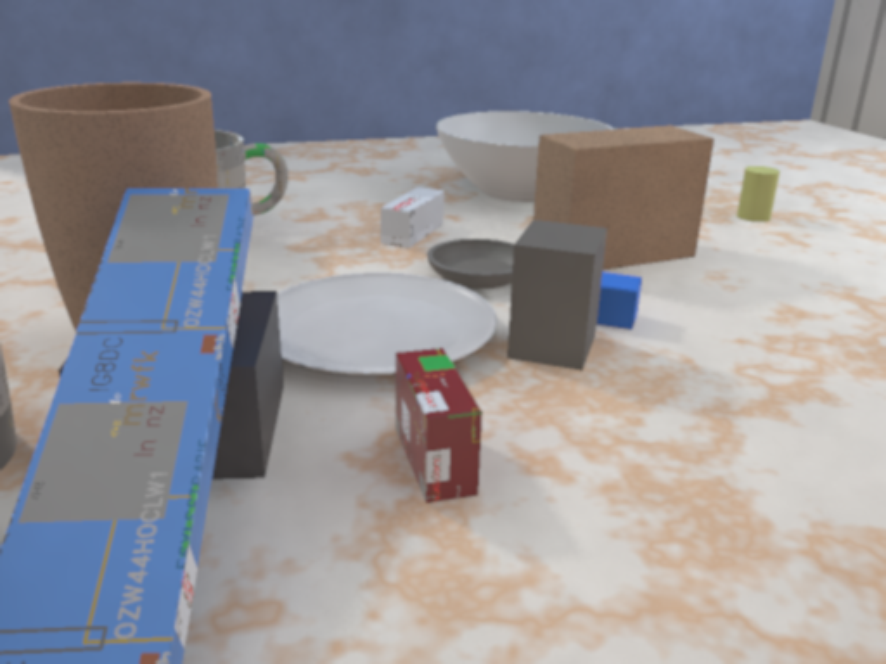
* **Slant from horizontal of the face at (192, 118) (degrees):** 90
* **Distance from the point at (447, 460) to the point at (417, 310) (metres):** 0.187
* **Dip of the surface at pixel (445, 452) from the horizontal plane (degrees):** 90
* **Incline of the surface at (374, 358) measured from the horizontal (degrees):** 1
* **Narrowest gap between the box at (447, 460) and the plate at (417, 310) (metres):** 0.037
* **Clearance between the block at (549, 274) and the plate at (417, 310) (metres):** 0.010
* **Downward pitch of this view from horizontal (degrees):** 25
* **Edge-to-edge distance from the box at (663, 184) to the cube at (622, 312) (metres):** 0.057
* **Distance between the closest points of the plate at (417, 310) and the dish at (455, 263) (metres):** 0.008
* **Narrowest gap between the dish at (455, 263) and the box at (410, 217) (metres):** 0.037
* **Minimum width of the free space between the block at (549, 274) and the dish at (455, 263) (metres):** 0.048
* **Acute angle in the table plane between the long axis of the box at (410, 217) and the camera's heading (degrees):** 22
